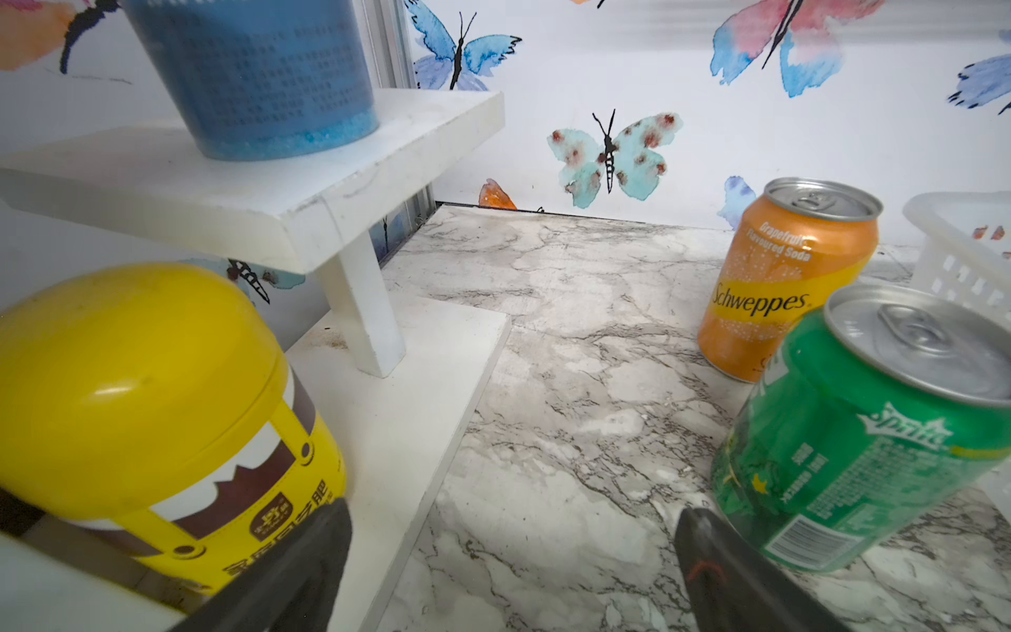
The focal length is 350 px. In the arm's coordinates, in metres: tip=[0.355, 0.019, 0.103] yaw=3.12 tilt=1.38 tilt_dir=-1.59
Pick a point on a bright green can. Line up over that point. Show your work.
Bright green can: at (872, 424)
Where the gripper would land: (514, 630)
Offset right in the picture ≈ 0.112 m
Offset up in the picture ≈ 0.023 m
Picture right, in the arm's axes = (cos(yaw), sin(yaw)) = (cos(3.12), sin(3.12)) = (-1.000, 0.022)
Picture up, in the arm's axes = (-sin(yaw), cos(yaw)) = (-0.022, -1.000)
Move = offset right * picture right + offset up * picture up = 0.112 * (-1.000, 0.022) + 0.023 * (-0.022, -1.000) = (-0.113, -0.021) m
Goal = tip + move = (0.355, 0.019) + (-0.113, -0.021) = (0.242, -0.002) m
Length of the move = sqrt((-0.113)^2 + (-0.021)^2) = 0.115 m
Lined up already (within 0.02 m)? 0.115 >= 0.02, so no
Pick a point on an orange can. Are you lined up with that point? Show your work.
Orange can: at (805, 240)
Where the gripper would land: (514, 630)
Offset right in the picture ≈ 0.153 m
Offset up in the picture ≈ 0.123 m
Picture right, in the arm's axes = (cos(yaw), sin(yaw)) = (cos(3.12), sin(3.12)) = (-1.000, 0.022)
Picture up, in the arm's axes = (-sin(yaw), cos(yaw)) = (-0.022, -1.000)
Move = offset right * picture right + offset up * picture up = 0.153 * (-1.000, 0.022) + 0.123 * (-0.022, -1.000) = (-0.156, -0.120) m
Goal = tip + move = (0.355, 0.019) + (-0.156, -0.120) = (0.199, -0.101) m
Length of the move = sqrt((-0.156)^2 + (-0.120)^2) = 0.197 m
Lined up (within 0.02 m)? 0.197 >= 0.02, so no
